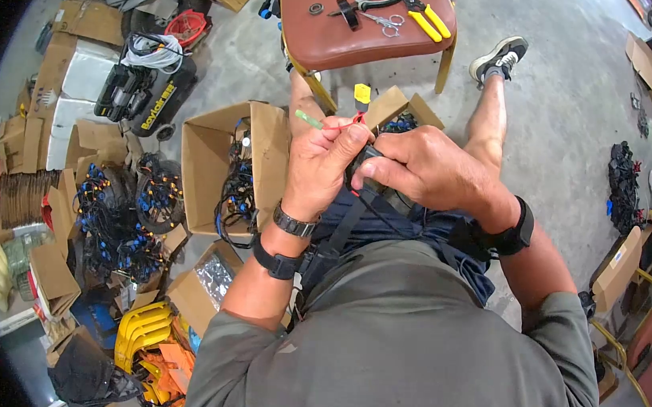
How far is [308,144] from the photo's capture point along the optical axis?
0.243 metres

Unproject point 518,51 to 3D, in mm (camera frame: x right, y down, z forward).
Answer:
(641, -525, 514)

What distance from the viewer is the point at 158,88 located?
868 mm

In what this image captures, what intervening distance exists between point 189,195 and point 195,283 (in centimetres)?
62.4

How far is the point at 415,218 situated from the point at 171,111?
4.475 feet

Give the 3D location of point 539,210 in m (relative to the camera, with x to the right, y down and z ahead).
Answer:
(0.853, 0.031, 0.707)

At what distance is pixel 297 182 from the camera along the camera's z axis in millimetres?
249

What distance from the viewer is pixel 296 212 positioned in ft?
0.860

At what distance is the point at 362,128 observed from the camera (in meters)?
0.220

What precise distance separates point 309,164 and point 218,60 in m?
1.168

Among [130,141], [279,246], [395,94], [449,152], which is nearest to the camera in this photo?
[449,152]

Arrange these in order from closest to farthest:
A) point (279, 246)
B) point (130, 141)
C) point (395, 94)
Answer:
point (279, 246) → point (395, 94) → point (130, 141)

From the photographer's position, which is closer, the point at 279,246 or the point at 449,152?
the point at 449,152

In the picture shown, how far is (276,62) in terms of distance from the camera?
94.0cm

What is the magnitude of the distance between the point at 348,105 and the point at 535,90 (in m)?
0.795

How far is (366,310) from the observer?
251mm

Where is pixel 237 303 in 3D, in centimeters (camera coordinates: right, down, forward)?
(-12.5, 13.8, 30.6)

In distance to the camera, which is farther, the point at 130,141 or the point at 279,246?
the point at 130,141

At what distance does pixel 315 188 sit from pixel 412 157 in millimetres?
99

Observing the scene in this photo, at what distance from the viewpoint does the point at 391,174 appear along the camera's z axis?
226mm

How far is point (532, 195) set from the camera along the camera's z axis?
28.06 inches

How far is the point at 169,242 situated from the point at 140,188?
0.361m
